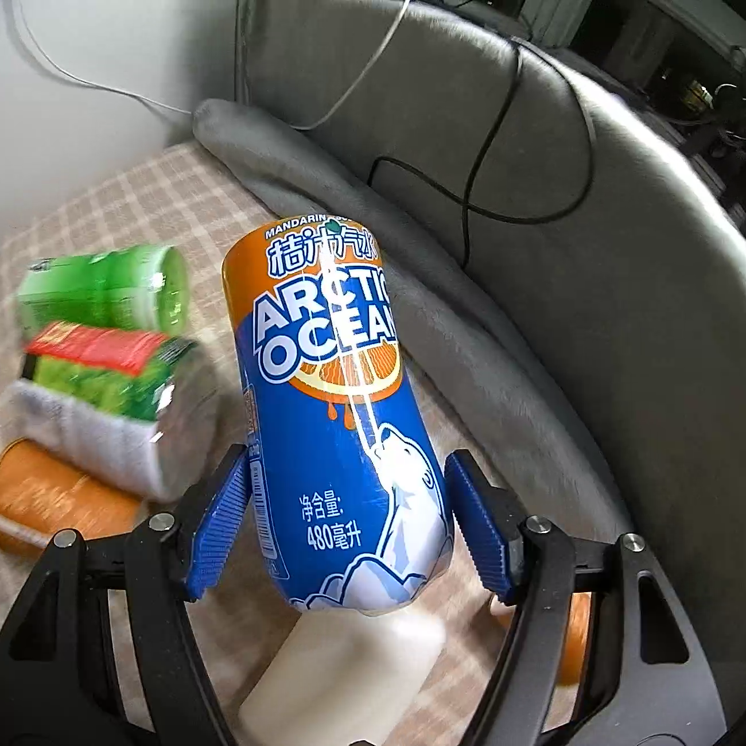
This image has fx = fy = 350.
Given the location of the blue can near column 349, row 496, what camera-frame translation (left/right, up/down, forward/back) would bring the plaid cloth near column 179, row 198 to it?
right 15.8cm; down 18.9cm; back 19.5cm

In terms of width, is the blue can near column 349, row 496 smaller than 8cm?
yes

